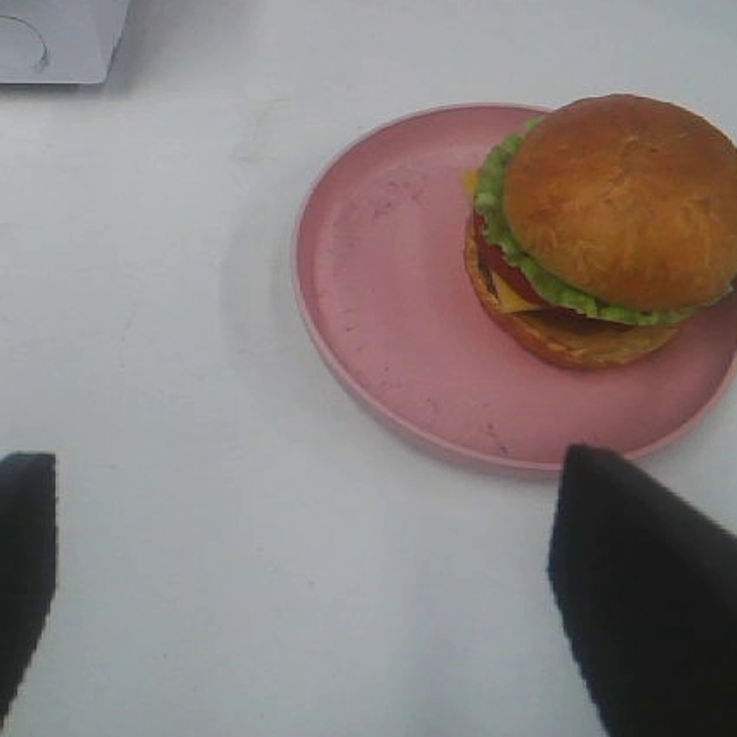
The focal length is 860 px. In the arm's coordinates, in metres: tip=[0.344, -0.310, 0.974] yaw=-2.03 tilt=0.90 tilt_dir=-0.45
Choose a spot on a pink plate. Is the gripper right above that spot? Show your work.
Pink plate: pixel (394, 285)
Where the gripper would land: (297, 695)
Gap right in the picture ≈ 0.049 m
Gap up in the picture ≈ 0.181 m
Picture right, in the arm's axes = (cos(yaw), sin(yaw)) = (cos(-2.03), sin(-2.03)) = (-0.443, -0.896)
Picture up, in the arm's axes = (-sin(yaw), cos(yaw)) = (0.896, -0.443)
Move = gap right × picture right + gap up × picture up = 0.049 × (-0.443, -0.896) + 0.181 × (0.896, -0.443) = (0.140, -0.124) m
New position = tip + move = (0.344, -0.310) + (0.140, -0.124) = (0.484, -0.434) m
Length of the move = √(0.140² + (-0.124)²) = 0.187 m
Lined up (within 0.02 m)? 0.187 ≥ 0.02, so no
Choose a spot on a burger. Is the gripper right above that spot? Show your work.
Burger: pixel (613, 226)
Where the gripper would land: (297, 695)
Gap right in the picture ≈ 0.122 m
Gap up in the picture ≈ 0.155 m
Picture right, in the arm's axes = (cos(yaw), sin(yaw)) = (cos(-2.03), sin(-2.03)) = (-0.443, -0.896)
Picture up, in the arm's axes = (-sin(yaw), cos(yaw)) = (0.896, -0.443)
Move = gap right × picture right + gap up × picture up = 0.122 × (-0.443, -0.896) + 0.155 × (0.896, -0.443) = (0.085, -0.178) m
New position = tip + move = (0.344, -0.310) + (0.085, -0.178) = (0.429, -0.488) m
Length of the move = √(0.085² + (-0.178)²) = 0.197 m
Lined up (within 0.02 m)? 0.197 ≥ 0.02, so no
